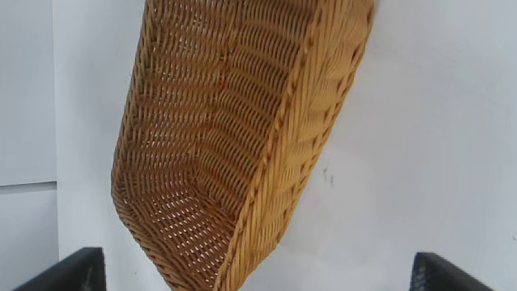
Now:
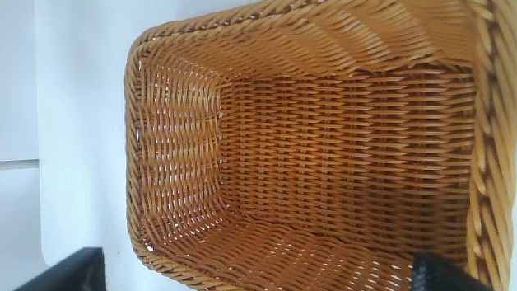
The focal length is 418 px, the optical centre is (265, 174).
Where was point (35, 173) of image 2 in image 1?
[53, 195]
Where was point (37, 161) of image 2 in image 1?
[55, 183]
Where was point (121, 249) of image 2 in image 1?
[136, 269]
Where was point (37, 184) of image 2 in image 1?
[55, 205]
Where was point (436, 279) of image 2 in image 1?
on the gripper
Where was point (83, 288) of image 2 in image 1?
on the gripper
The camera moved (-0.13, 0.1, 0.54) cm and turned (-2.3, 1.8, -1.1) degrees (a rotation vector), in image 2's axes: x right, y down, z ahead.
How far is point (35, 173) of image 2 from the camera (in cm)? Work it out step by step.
In image 1: (53, 195)
Lens distortion: small
With the camera's turn undone = (53, 195) rotated by (2.3, -1.8, 1.1) degrees = (36, 174)
Shift in x = 36 - 35 = 1 px, too small to triangulate
Depth ≈ 70.8 cm
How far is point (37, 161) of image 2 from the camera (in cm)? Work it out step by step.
In image 1: (55, 183)
Lens distortion: small
With the camera's turn undone = (55, 183) rotated by (2.3, -1.8, 1.1) degrees = (38, 162)
Shift in x = 38 - 37 = 1 px, too small to triangulate
Depth ≈ 70.7 cm
